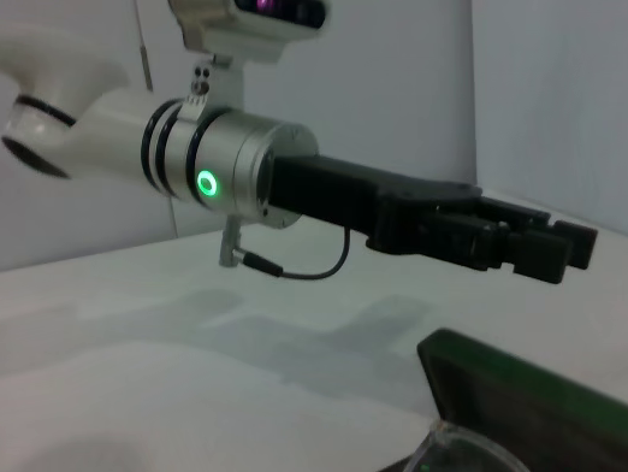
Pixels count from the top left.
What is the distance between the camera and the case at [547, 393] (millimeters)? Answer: approximately 304 millimeters
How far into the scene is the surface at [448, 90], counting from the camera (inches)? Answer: approximately 34.5 inches
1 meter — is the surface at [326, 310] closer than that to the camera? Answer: yes
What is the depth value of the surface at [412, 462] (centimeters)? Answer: approximately 35.5 centimeters
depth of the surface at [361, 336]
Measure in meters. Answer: approximately 0.553 meters
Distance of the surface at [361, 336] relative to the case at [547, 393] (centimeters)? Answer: approximately 25.6 centimeters
